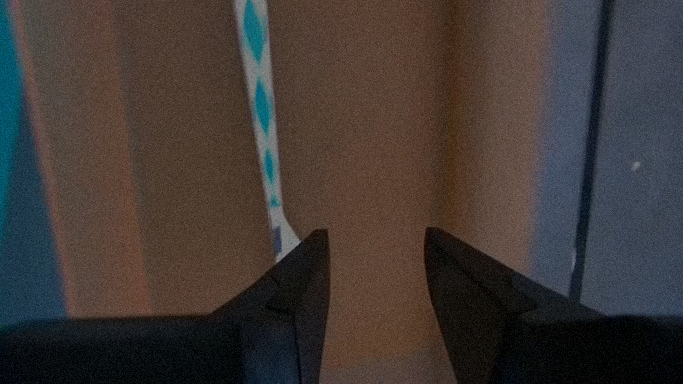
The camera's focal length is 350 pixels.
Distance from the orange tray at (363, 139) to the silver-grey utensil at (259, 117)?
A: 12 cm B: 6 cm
B
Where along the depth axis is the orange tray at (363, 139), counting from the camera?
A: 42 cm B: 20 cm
B
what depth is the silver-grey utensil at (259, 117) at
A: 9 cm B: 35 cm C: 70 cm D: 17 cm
D
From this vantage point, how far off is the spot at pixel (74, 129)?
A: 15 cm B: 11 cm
A
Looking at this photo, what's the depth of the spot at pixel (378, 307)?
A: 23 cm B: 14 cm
A
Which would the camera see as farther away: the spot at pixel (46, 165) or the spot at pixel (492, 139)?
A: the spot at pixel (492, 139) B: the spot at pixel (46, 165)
A
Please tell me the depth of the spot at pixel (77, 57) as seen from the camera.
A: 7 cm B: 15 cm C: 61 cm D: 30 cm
B
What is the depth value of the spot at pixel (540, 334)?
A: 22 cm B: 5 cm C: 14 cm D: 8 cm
B
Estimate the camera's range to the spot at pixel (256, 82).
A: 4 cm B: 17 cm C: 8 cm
B
